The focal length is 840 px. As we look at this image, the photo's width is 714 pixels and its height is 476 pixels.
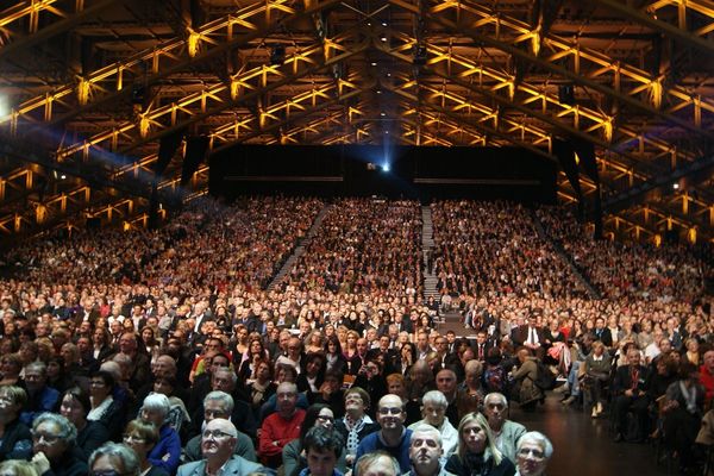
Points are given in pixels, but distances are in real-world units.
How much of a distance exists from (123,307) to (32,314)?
221 cm

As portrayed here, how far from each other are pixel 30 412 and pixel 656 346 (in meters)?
9.64

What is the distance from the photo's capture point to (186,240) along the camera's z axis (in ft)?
105

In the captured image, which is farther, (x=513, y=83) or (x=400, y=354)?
(x=513, y=83)

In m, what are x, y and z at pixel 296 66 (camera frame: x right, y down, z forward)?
(-2.04, -5.83, 28.58)

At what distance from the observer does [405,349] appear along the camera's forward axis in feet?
33.5

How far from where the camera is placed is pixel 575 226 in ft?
112

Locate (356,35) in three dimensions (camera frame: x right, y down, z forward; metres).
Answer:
(-0.02, -6.92, 28.73)

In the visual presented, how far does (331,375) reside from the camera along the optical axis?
701 cm

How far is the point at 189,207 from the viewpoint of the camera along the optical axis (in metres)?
40.2

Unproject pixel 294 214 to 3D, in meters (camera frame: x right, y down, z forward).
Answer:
(-2.61, -0.97, 35.16)

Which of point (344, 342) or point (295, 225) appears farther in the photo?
point (295, 225)

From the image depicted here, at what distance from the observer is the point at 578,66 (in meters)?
24.8

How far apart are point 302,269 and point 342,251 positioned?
255cm

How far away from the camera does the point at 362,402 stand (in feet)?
18.9

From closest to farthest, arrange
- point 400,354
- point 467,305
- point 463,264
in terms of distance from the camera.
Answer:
1. point 400,354
2. point 467,305
3. point 463,264

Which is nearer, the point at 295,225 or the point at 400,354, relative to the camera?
the point at 400,354

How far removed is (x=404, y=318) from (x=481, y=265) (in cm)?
1050

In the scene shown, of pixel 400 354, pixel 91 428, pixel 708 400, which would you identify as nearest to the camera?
pixel 91 428

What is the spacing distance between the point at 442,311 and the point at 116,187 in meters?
16.2

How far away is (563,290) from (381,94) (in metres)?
15.4

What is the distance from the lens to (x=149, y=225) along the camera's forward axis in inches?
1328

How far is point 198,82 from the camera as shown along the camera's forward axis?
103 feet
